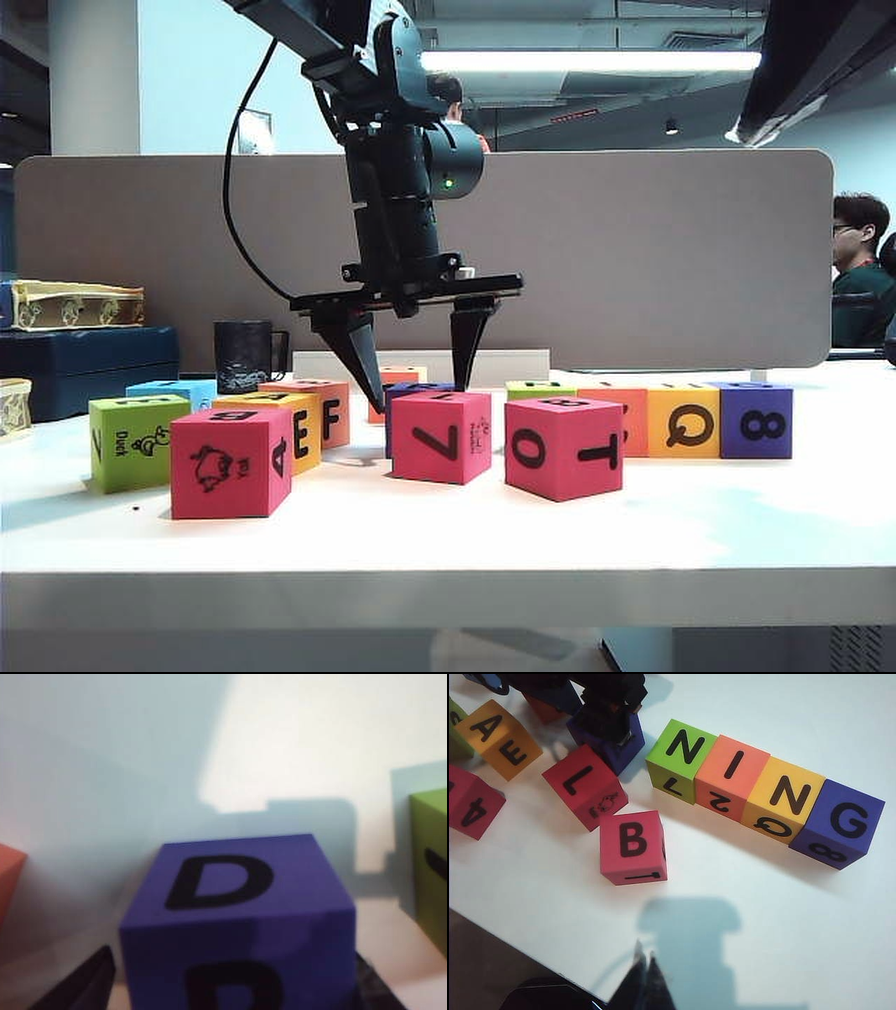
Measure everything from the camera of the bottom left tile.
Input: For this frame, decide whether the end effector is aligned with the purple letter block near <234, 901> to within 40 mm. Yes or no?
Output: Yes
